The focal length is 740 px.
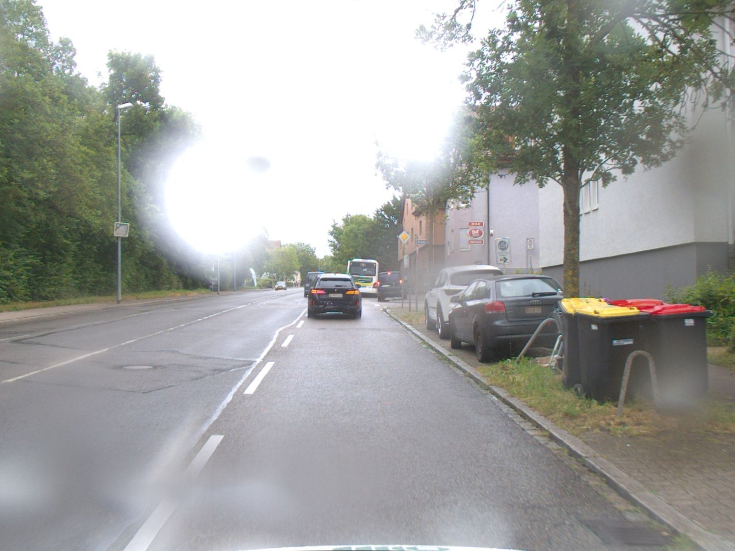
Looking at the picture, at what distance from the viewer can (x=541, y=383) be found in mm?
9093

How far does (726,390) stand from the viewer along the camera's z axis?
28.7 ft

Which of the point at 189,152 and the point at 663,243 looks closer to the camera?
the point at 663,243

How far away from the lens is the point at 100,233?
43.4m

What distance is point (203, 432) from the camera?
274 inches

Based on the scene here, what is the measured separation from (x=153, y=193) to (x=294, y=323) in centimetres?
3577

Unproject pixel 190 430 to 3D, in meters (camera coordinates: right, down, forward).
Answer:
(-1.66, 1.39, 6.95)

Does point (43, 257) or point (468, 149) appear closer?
point (468, 149)

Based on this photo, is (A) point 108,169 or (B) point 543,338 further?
(A) point 108,169

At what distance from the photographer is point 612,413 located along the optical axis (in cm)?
757

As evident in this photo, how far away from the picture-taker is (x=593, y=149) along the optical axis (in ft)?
31.3

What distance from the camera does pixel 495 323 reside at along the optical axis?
12.5 meters

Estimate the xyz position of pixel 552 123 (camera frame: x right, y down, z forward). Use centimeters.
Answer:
(227, -178, 914)

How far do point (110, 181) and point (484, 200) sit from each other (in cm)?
2177

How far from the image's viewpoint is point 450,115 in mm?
26258

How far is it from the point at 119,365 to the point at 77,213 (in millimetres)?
27181

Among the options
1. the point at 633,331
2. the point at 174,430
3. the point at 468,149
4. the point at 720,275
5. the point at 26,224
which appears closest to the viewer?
the point at 174,430

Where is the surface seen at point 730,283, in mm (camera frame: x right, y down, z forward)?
(7436, 157, 15375)

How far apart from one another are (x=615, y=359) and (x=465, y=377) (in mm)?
2960

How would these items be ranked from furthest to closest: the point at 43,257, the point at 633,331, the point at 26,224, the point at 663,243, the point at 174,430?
1. the point at 43,257
2. the point at 26,224
3. the point at 663,243
4. the point at 633,331
5. the point at 174,430

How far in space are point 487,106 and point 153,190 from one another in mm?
46974

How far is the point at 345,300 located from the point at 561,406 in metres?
17.1

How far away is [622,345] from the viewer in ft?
26.7
